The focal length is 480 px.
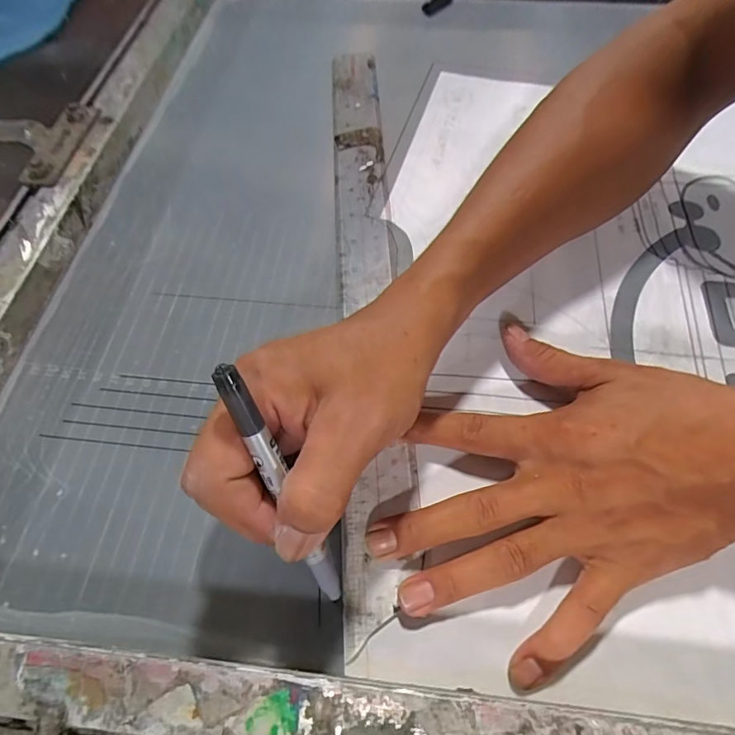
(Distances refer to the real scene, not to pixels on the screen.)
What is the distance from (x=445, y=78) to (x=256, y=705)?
0.461 metres

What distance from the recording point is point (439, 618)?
221 millimetres

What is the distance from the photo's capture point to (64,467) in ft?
0.846

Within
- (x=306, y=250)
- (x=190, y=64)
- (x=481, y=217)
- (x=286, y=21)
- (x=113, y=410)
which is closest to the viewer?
(x=481, y=217)

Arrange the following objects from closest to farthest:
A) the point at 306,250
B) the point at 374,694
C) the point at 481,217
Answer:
the point at 374,694
the point at 481,217
the point at 306,250

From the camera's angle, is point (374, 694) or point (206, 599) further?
point (206, 599)

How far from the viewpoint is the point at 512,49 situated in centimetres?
46.8

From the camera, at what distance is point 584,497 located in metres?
0.219

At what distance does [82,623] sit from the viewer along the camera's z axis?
22.2 cm

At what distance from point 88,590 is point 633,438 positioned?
263 mm

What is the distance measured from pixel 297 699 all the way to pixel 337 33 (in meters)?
0.555

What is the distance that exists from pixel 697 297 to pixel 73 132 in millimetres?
443

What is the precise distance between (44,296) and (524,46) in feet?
1.563

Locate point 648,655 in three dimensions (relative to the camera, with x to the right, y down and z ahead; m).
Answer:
(0.125, 0.128, 0.213)

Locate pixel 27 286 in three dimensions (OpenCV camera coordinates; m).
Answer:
(-0.206, -0.049, 0.291)

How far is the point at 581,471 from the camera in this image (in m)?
0.221

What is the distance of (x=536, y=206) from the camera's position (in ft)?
0.823

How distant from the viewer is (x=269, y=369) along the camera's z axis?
0.627ft

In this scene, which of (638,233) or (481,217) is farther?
(638,233)

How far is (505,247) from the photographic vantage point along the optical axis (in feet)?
0.808

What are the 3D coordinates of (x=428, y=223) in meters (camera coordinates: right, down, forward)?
(0.048, -0.113, 0.378)

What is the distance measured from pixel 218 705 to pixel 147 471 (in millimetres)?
119

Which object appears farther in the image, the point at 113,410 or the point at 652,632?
the point at 113,410
